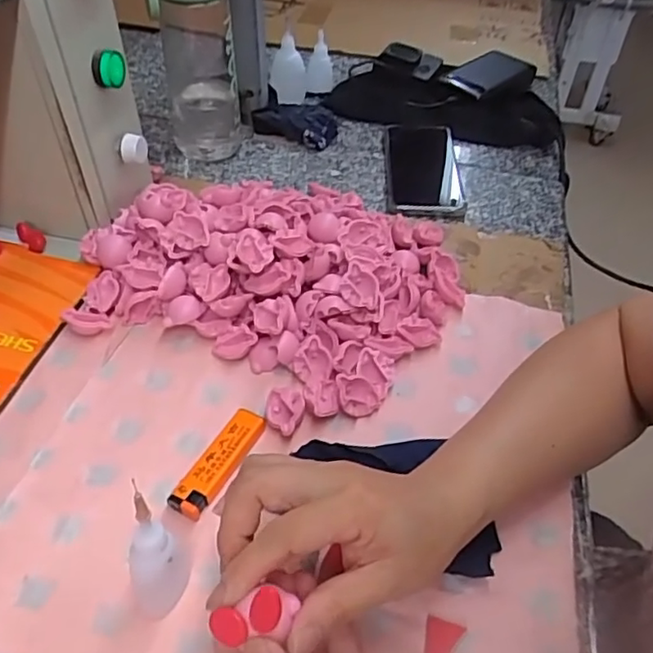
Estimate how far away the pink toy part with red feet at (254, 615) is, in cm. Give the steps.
Opposite edges: (208, 621), (300, 608)
True size parallel to the image plane ≈ 3.9 cm
Size in pixels = √((300 − 208)² + (621 − 608)²) = 93 px
Focal length ≈ 610 px
Depth = focal length × true size ÷ size in pixels = 610 × 3.9 ÷ 93 = 25.6 cm
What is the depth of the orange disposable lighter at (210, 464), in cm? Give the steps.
Opposite edges: (257, 414), (178, 512)
True size parallel to the image plane ≈ 8.2 cm
Size in pixels = √((257 − 178)² + (512 − 414)²) = 126 px
Depth = focal length × true size ÷ size in pixels = 610 × 8.2 ÷ 126 = 39.7 cm
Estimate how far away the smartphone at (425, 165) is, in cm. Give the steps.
Opposite edges: (425, 127), (425, 215)
True size parallel to the image plane ≈ 9.7 cm
Size in pixels = 215 − 127 = 88 px
Depth = focal length × true size ÷ size in pixels = 610 × 9.7 ÷ 88 = 67.2 cm
